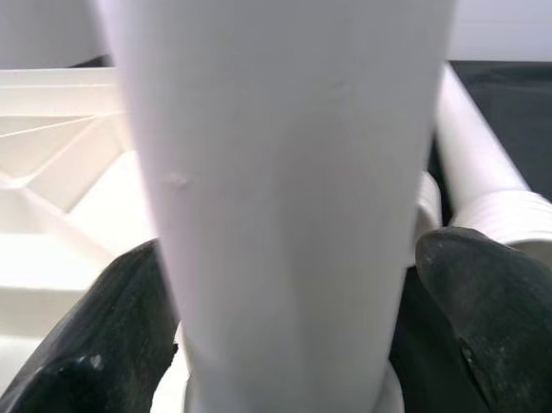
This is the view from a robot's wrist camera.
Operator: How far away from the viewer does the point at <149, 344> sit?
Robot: 67 mm
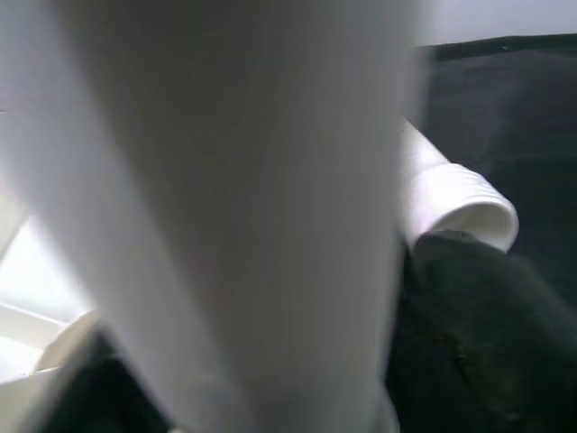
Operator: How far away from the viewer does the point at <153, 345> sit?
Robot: 72 mm
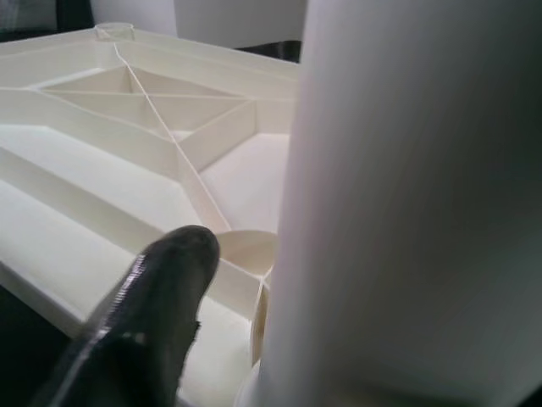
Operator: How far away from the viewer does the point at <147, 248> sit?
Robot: 82 mm
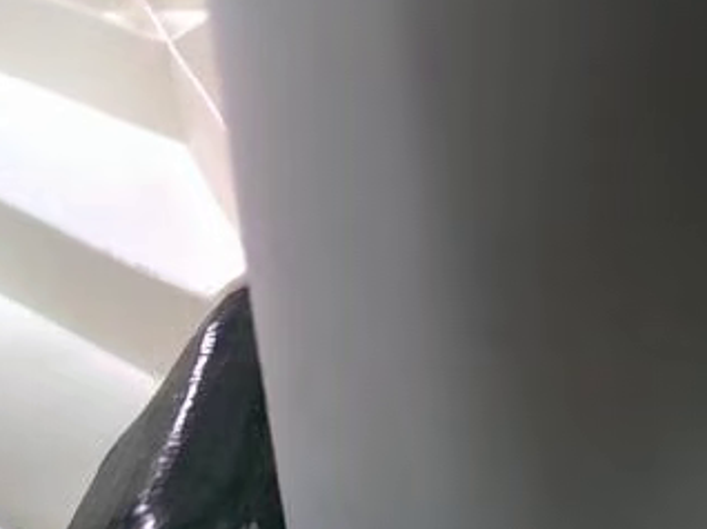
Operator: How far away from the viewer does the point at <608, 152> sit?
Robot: 45 mm
